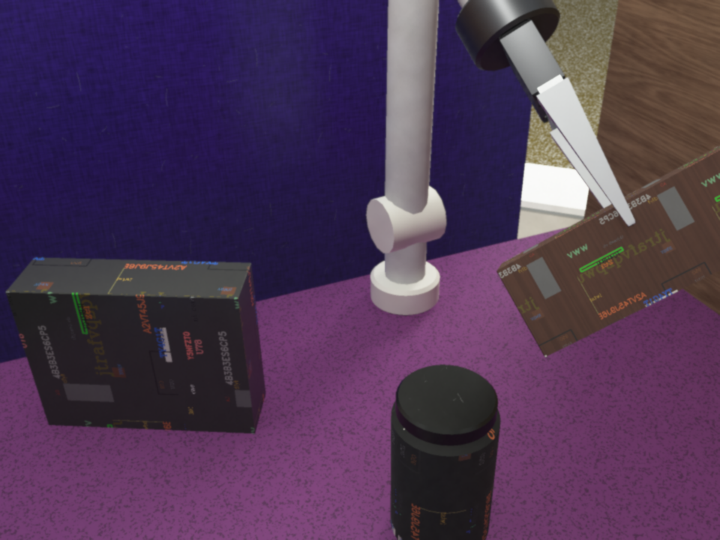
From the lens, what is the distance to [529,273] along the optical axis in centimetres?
53.7

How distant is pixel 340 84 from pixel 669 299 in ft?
1.65

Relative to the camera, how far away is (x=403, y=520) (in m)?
0.59

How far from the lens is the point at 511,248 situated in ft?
3.31

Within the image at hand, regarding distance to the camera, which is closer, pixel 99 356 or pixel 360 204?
pixel 99 356

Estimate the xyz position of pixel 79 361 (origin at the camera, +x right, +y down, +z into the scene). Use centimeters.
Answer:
(-25.7, 8.3, 69.4)

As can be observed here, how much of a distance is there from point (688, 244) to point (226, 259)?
717 mm

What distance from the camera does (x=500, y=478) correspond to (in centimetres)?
67.5

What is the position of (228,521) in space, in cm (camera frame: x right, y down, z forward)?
(-11.1, 21.3, 64.1)

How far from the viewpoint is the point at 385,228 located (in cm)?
83.4

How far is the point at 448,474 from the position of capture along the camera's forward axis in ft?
1.79

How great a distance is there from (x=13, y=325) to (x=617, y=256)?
817mm

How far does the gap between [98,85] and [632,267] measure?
67.0cm

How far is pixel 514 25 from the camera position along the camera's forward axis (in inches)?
22.04

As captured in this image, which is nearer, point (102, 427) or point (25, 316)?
point (25, 316)

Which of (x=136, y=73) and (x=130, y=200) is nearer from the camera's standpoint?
(x=136, y=73)

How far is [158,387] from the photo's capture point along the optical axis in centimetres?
70.4
